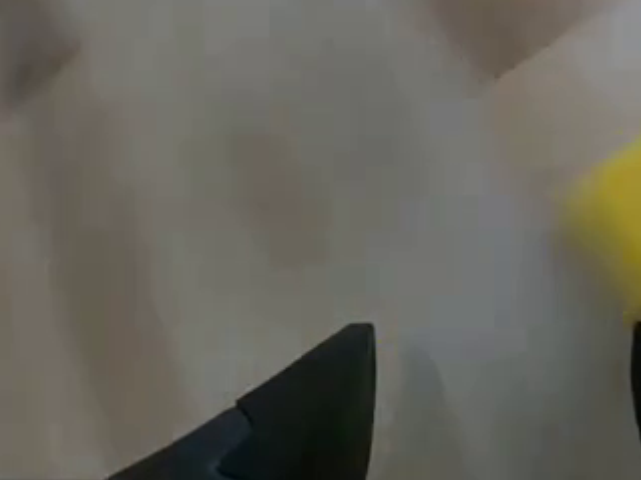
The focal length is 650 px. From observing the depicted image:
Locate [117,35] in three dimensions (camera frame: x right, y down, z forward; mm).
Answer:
(-59, -61, 206)

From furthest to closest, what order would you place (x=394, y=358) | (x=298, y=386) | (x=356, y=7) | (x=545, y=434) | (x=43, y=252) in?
(x=43, y=252), (x=356, y=7), (x=394, y=358), (x=545, y=434), (x=298, y=386)

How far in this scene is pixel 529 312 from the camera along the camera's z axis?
4.80 inches

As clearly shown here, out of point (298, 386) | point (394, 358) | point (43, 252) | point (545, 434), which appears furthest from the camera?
point (43, 252)

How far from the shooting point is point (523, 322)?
12.2 cm

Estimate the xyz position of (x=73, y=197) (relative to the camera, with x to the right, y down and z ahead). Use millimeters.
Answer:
(-70, -12, 205)

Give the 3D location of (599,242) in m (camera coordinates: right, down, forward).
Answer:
(0.053, 0.000, 0.116)

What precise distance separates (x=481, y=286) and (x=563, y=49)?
2.01 inches

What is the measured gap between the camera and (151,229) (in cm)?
18.5

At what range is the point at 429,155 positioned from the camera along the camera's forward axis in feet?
0.46

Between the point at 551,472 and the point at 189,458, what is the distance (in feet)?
0.25

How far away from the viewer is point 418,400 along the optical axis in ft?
0.43

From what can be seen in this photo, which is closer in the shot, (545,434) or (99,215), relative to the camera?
(545,434)

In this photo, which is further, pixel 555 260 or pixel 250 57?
pixel 250 57

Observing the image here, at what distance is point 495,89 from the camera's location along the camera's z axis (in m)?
0.13

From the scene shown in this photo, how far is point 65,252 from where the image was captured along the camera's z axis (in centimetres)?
20.3

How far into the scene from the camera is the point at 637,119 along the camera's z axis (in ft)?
0.38

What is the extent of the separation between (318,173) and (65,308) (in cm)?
9.0

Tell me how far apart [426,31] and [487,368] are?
0.248ft

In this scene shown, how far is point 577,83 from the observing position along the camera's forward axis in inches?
4.84

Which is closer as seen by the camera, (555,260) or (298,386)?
(298,386)

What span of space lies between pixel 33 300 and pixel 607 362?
0.543ft
